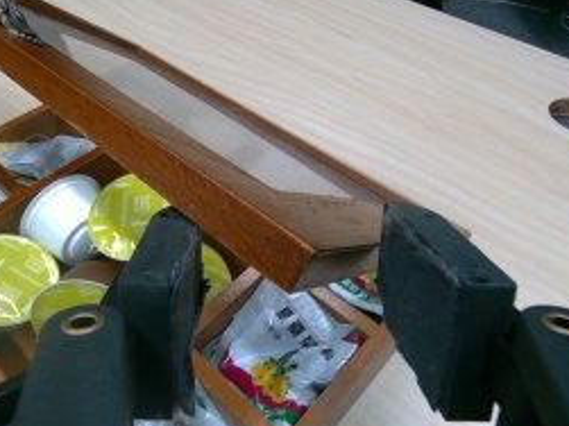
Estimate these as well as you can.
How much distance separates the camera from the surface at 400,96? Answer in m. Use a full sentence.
Looking through the camera, the surface at 400,96 is about 0.428 m away.
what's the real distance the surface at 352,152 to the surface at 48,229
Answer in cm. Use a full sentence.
In the real scene, the surface at 352,152 and the surface at 48,229 are separated by 22.0 cm, point to point.
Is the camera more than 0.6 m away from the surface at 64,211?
No
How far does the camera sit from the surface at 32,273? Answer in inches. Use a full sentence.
The camera is separated from the surface at 32,273 by 9.8 in.
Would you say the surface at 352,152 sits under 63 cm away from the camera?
Yes
